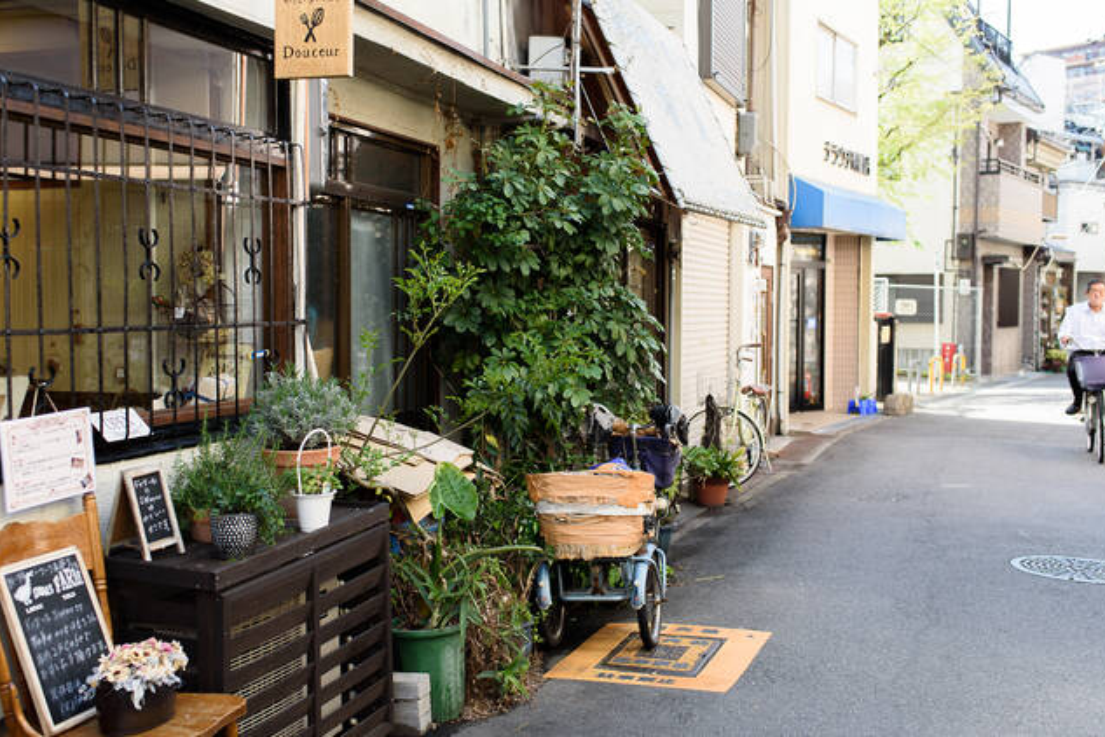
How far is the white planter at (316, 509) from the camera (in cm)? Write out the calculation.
Opposite edges: (311, 493), (311, 532)
True size ≈ 16.2 cm
Apparent size = 532 − 493 = 39 px
Focal length ≈ 1130 px
Distance = focal length × true size ÷ apparent size = 1130 × 16.2 ÷ 39 = 469.4 cm
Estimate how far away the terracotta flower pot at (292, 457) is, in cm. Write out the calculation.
Opposite edges: (265, 458), (340, 455)
True size ≈ 33.3 cm
Apparent size = √((340 − 265)² + (458 − 455)²) = 75 px
Distance = focal length × true size ÷ apparent size = 1130 × 33.3 ÷ 75 = 501.7 cm
